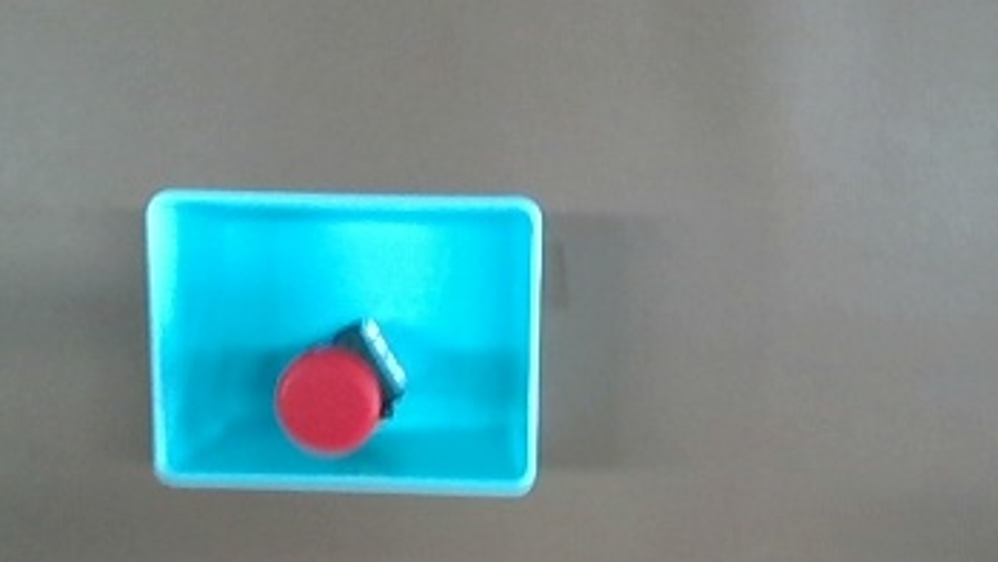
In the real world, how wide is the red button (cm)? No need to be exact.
4 cm.
